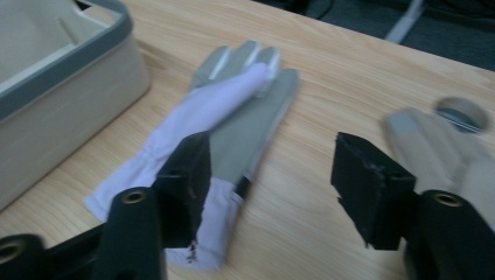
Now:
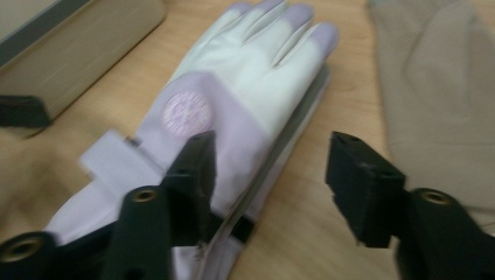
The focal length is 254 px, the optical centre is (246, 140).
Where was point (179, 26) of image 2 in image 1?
[167, 104]
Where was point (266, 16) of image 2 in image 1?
moved
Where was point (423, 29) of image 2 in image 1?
[453, 183]
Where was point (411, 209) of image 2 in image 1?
on the gripper
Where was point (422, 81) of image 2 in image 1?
hidden
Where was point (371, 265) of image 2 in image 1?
out of view
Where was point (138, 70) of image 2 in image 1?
[111, 163]
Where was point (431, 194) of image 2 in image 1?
on the gripper
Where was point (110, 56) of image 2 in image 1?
[75, 140]
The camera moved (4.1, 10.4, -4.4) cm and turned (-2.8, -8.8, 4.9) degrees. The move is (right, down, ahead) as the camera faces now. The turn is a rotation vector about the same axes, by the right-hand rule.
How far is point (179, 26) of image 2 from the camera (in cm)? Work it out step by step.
Same point in image 1: (167, 104)
Lens distortion: small
Without the rotation = (167, 104) rotated by (2.8, 8.8, -4.9) degrees = (205, 98)
Shift in y = 98 − 26 = 72 px
Pixels from centre = 98 − 140 = -42 px
Depth = (focal length × move down − pixels from centre × move ahead) ÷ shift = (254 × 10.4 − (-42) × (-4.4)) ÷ 72 = (2641.6 − 184.8) ÷ 72 = 2456.8 ÷ 72 = 34.1 cm
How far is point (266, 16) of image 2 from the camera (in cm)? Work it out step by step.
Same point in image 1: it moved, so can't triangulate
Depth ≈ 18.3 cm
